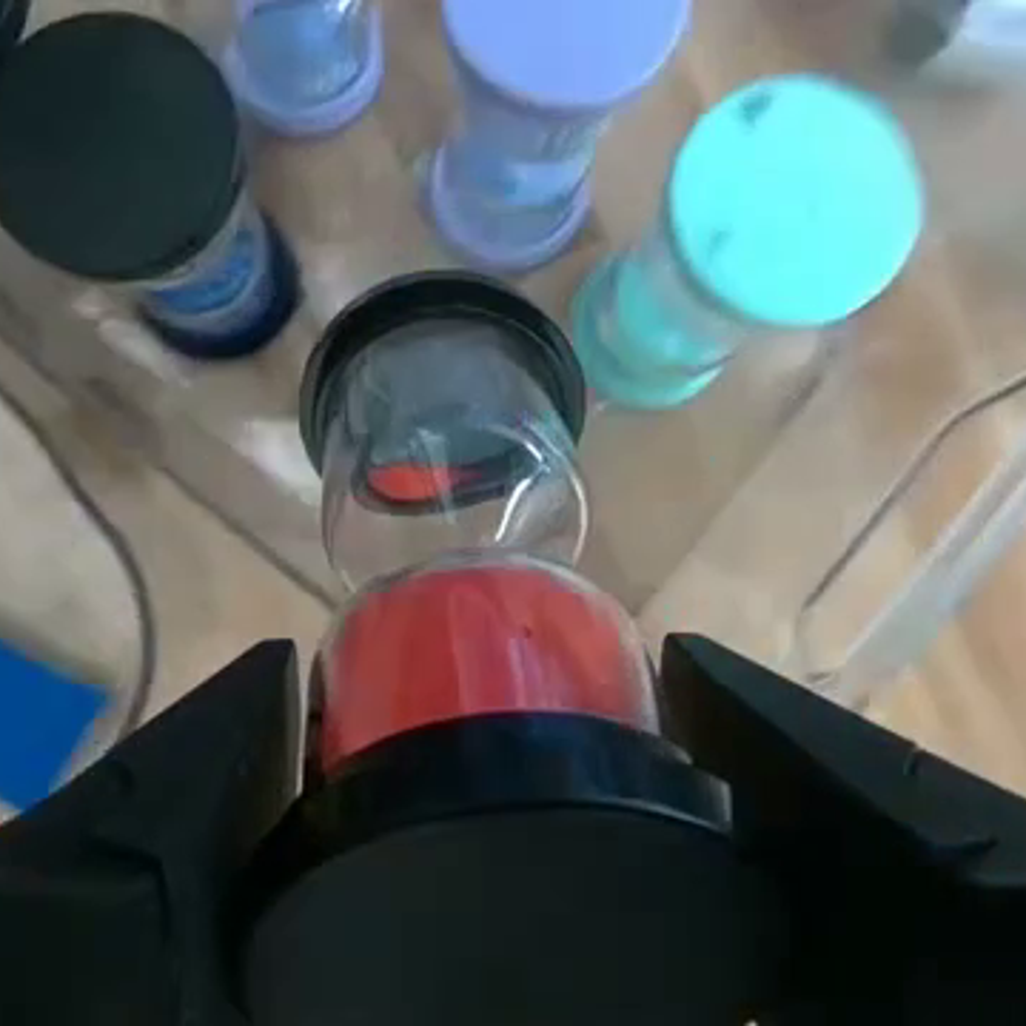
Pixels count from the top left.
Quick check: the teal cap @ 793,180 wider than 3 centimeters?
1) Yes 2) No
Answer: 1) Yes
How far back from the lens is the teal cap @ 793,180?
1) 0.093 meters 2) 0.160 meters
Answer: 2) 0.160 meters
